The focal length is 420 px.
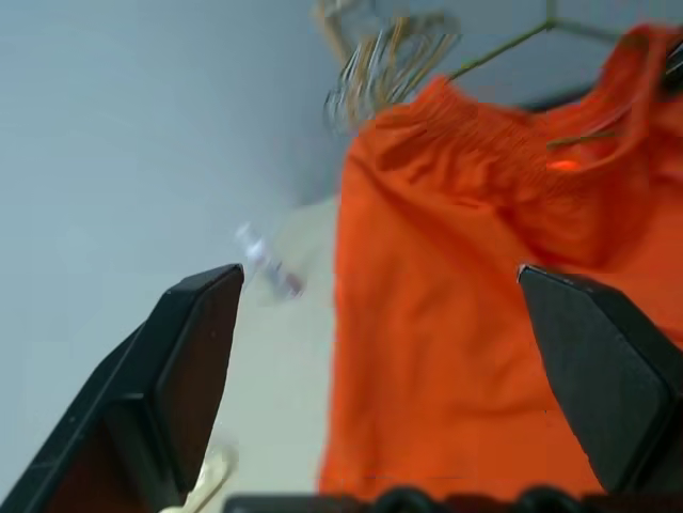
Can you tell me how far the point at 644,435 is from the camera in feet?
0.214

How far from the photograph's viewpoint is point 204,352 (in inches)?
3.04

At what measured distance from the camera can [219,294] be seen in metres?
0.086

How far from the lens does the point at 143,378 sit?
0.063 m

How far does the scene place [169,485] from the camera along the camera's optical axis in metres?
0.071

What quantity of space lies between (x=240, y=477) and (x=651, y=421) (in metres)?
0.418

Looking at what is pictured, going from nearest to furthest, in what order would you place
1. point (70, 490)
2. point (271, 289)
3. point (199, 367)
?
1. point (70, 490)
2. point (199, 367)
3. point (271, 289)

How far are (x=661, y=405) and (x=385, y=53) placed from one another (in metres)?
0.740

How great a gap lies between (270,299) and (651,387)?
627 mm

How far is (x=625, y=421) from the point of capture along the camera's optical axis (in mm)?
69

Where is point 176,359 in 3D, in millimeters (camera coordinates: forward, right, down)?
(66, -26, 16)

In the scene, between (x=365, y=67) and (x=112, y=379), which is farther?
(x=365, y=67)

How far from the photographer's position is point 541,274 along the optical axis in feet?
0.322

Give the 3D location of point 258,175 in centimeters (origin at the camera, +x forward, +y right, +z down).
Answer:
(84.4, -16.2, -16.7)

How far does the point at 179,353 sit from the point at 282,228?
31.80 inches

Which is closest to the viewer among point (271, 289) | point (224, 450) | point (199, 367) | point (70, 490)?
point (70, 490)

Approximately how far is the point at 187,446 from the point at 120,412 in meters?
0.016

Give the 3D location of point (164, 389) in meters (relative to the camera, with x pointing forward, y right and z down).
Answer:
(0.064, -0.026, 0.020)

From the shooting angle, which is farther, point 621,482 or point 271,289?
point 271,289

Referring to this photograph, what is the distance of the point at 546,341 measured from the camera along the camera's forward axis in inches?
3.72

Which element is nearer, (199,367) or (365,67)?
(199,367)

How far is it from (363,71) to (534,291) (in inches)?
27.17

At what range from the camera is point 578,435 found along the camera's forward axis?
0.084 metres
